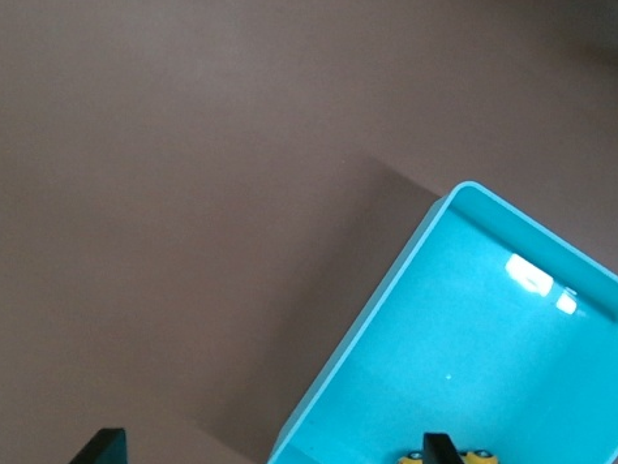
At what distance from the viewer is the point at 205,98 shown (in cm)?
50.7

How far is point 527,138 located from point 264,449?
415mm

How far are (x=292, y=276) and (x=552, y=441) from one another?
11.72 inches

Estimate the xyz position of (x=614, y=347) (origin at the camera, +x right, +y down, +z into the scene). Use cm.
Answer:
(29.7, 11.2, 47.9)

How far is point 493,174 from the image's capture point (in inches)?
19.72

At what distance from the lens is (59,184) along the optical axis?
515 mm

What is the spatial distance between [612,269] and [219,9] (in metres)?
0.467

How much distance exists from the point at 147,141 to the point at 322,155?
0.175 m

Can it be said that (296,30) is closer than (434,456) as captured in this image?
No

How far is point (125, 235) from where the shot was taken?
0.515 metres

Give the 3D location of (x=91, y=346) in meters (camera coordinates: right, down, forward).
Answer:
(-0.227, 0.119, 0.521)

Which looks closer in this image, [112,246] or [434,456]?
[434,456]

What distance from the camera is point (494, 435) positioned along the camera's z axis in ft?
1.676

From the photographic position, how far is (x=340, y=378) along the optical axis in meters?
0.515

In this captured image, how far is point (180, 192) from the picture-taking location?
51.2 cm

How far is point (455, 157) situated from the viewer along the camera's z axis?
502 mm

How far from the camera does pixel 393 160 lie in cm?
50.4

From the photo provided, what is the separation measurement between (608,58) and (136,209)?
488 millimetres

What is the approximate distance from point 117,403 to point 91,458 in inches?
17.34

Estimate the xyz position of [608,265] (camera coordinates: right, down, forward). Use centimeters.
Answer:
(30.1, 3.4, 50.1)

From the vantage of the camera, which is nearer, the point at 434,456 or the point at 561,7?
the point at 434,456
